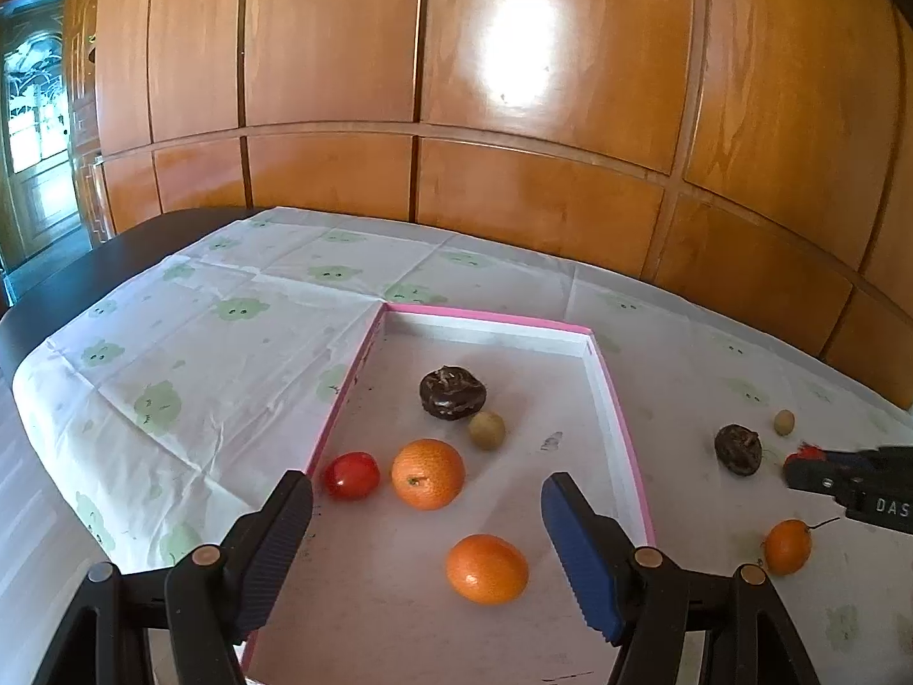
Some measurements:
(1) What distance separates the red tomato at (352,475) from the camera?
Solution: Its depth is about 0.208 m.
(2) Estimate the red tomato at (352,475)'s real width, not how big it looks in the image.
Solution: Around 0.033 m, I'd say.
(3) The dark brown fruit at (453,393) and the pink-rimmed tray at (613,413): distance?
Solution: I'd say 0.114 m.
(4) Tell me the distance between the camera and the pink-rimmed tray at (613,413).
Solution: Roughly 0.250 m from the viewpoint.
